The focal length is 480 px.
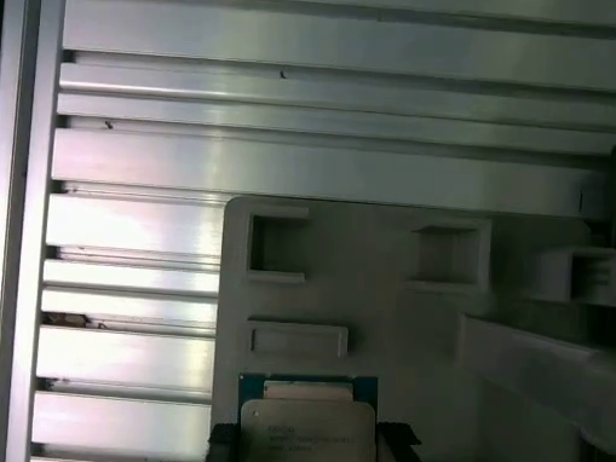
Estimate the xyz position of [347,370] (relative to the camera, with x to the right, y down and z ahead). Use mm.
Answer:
(23, 80, 272)

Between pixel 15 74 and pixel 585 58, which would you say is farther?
pixel 585 58

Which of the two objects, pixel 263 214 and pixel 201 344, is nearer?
pixel 263 214

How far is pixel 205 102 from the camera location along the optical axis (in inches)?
11.11

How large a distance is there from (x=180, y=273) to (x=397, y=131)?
15.2 centimetres

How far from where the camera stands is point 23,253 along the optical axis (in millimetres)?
268

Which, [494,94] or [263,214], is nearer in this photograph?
[263,214]

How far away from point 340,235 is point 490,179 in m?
0.10

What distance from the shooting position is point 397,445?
0.13 meters

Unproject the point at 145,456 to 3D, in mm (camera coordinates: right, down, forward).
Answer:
(-95, 132, 268)

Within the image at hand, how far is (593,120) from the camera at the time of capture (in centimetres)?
29.6

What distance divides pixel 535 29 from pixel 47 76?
0.29m

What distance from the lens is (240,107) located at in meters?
0.28

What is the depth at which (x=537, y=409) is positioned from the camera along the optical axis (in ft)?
0.91

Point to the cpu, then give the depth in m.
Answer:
[308, 457], 0.144 m

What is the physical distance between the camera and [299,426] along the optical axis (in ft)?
0.48

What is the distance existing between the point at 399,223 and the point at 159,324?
0.15 m

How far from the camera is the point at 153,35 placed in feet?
0.93
